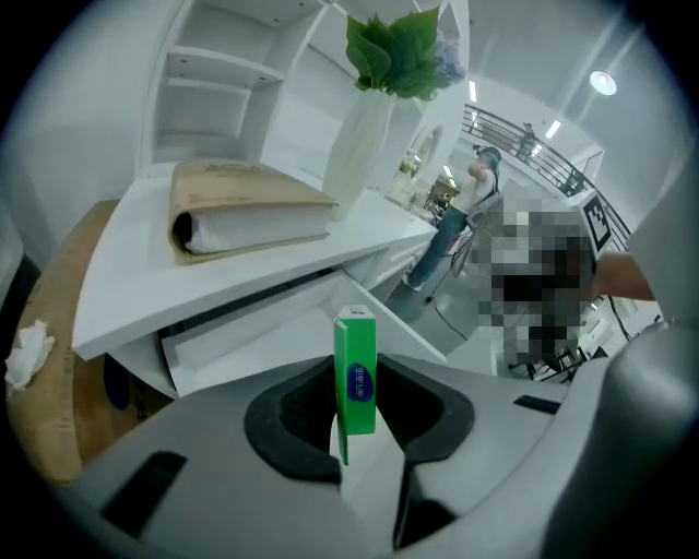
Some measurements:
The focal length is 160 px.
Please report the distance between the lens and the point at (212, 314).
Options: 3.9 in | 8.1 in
8.1 in

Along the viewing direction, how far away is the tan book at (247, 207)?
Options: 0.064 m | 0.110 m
0.110 m

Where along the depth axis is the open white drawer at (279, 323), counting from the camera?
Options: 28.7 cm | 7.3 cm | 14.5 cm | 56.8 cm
28.7 cm

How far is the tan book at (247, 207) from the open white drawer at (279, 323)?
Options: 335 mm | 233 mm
233 mm

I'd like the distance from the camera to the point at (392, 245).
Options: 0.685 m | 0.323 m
0.323 m

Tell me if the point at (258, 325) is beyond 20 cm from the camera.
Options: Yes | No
Yes

